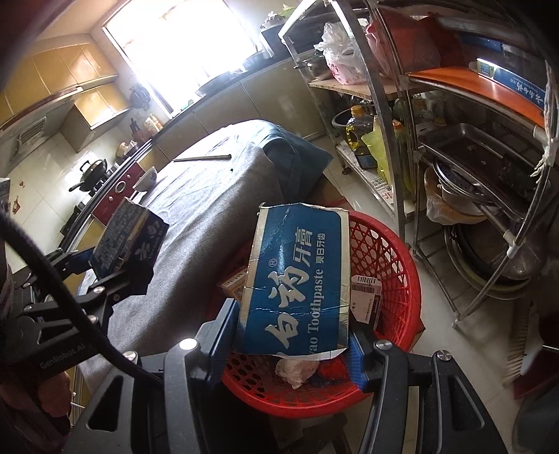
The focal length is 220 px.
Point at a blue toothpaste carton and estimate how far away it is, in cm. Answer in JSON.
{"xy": [297, 279], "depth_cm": 10.4}
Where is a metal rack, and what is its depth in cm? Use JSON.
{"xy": [394, 137], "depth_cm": 41.3}
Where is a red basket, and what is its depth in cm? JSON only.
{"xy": [395, 265], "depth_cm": 20.2}
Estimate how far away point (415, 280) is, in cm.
16.2
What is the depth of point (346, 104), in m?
1.06
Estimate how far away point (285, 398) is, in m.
0.17
